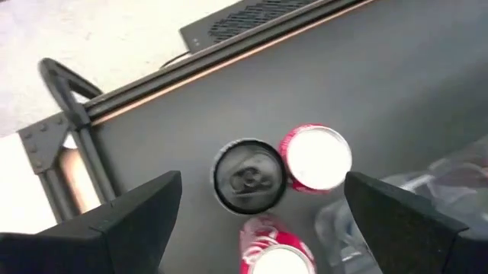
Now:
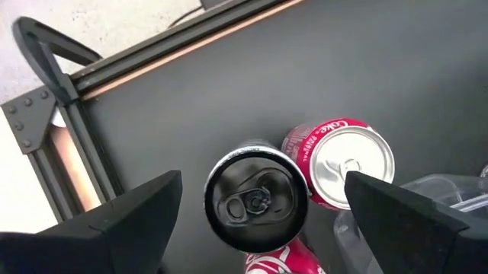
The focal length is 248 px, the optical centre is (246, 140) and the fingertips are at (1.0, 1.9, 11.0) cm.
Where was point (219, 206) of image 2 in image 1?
[223, 182]
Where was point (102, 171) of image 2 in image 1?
[108, 186]
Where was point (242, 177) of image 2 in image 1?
[240, 160]
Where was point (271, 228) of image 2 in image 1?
[261, 197]
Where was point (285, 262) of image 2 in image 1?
[274, 238]
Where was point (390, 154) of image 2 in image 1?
[346, 146]
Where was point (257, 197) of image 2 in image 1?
[251, 172]
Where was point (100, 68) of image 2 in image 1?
[109, 98]
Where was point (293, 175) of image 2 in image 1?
[276, 157]
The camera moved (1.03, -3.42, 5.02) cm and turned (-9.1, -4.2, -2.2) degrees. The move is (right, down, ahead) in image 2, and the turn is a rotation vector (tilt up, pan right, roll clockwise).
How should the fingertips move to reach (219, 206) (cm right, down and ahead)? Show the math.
Same point in image 1: (223, 182)
Lens distortion: small
Without the rotation = (223, 182) rotated by (9.1, 4.2, 2.2) degrees = (241, 142)
Shift in y = 142 − 206 = -64 px
Pixels from centre = 142 − 140 = 2 px
Depth = (focal length × move down − pixels from centre × move ahead) ÷ shift = (248 × (-3.42) − 2 × 5.02) ÷ (-64) = (-848.16 − 10.04) ÷ (-64) = -858.2 ÷ (-64) = 13.4 cm
Right of the camera = (x − centre x) × depth ÷ focal length = (219 − 246) × 13.4 ÷ 248 = -1.5 cm
Down from the camera = (y − centre y) × depth ÷ focal length = (206 − 140) × 13.4 ÷ 248 = 3.6 cm
Offset = (right, down, depth) − fingertips = (-1.5, 3.6, 13.4) − (1.0, 1.9, 11.0) = (-2.5, 1.7, 2.4) cm
Between the fingers? no
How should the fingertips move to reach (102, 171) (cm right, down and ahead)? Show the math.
Same point in image 1: (108, 186)
Lens distortion: small
Without the rotation = (108, 186) rotated by (9.1, 4.2, 2.2) degrees = (132, 140)
Shift in y = 140 − 171 = -31 px
Pixels from centre = 140 − 140 = 0 px
Depth = (focal length × move down − pixels from centre × move ahead) ÷ shift = (248 × (-3.42) − 0 × 5.02) ÷ (-31) = (-848.16 − 0) ÷ (-31) = -848.16 ÷ (-31) = 27.4 cm
Right of the camera = (x − centre x) × depth ÷ focal length = (102 − 246) × 27.4 ÷ 248 = -15.9 cm
Down from the camera = (y − centre y) × depth ÷ focal length = (171 − 140) × 27.4 ÷ 248 = 3.4 cm
Offset = (right, down, depth) − fingertips = (-15.9, 3.4, 27.4) − (1.0, 1.9, 11.0) = (-16.9, 1.5, 16.4) cm
Between the fingers? no
